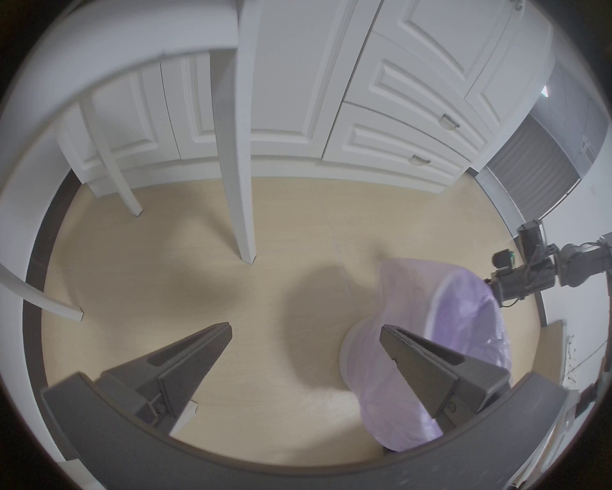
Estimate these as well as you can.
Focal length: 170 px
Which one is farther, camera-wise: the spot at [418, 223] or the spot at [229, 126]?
spot at [418, 223]
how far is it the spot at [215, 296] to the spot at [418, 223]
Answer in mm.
725
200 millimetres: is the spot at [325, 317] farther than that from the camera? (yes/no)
yes
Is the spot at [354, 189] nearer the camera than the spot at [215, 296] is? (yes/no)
no
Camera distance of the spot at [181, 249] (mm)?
334
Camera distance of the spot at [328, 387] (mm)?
266
